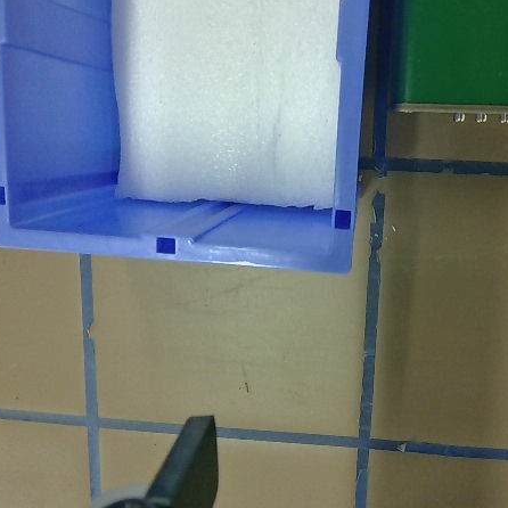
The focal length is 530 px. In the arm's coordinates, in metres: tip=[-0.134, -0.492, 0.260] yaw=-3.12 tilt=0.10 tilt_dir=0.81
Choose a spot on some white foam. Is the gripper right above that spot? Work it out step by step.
White foam: pixel (227, 66)
Spot straight below the gripper: (372, 251)
Offset right in the image ≈ -0.104 m
Offset up in the image ≈ 0.139 m
Image right, in the arm's axes = (cos(yaw), sin(yaw)) = (cos(-3.12), sin(-3.12)) = (-1.000, -0.022)
Image up, in the arm's axes = (-sin(yaw), cos(yaw)) = (0.022, -1.000)
Move = offset right × image right + offset up × image up = -0.104 × (-1.000, -0.022) + 0.139 × (0.022, -1.000) = (0.107, -0.137) m
New position = tip + move = (-0.134, -0.492) + (0.107, -0.137) = (-0.027, -0.629) m
Length of the move = √(0.107² + (-0.137)²) = 0.174 m
Lined up (within 0.02 m)? 0.174 ≥ 0.02, so no
